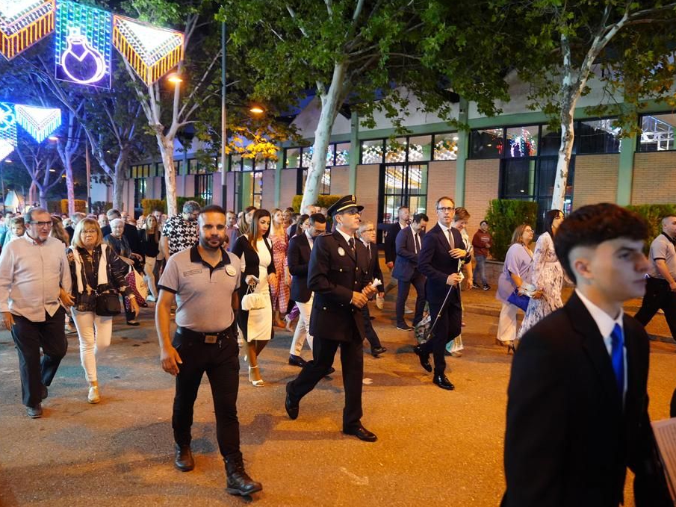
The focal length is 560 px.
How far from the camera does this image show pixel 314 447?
4658 millimetres

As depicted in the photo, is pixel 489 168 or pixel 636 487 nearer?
pixel 636 487

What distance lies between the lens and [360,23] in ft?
49.3

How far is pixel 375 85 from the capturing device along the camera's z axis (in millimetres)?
15948

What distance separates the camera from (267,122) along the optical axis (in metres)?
23.3

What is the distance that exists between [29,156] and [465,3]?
4474cm

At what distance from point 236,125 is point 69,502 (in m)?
20.1

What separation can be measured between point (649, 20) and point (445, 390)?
10405mm

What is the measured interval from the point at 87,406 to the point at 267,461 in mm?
2310

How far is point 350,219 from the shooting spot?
5127 millimetres

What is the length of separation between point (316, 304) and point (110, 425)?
2178mm

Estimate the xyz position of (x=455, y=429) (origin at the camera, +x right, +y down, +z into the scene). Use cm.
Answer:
(108, 162, 509)

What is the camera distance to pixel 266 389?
6.18 meters

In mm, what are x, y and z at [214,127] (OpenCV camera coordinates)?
(-5292, -5395, 23887)

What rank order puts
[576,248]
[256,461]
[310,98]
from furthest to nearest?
[310,98], [256,461], [576,248]

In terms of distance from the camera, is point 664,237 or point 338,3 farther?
point 338,3

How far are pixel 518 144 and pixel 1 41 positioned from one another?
15.8m

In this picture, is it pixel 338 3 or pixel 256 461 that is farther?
pixel 338 3

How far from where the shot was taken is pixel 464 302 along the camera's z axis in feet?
40.5

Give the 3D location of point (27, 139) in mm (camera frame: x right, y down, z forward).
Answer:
(-22255, -8190, 40317)

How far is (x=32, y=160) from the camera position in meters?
48.6

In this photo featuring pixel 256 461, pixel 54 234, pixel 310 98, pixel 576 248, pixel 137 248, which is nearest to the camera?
pixel 576 248

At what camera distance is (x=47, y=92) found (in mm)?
29978
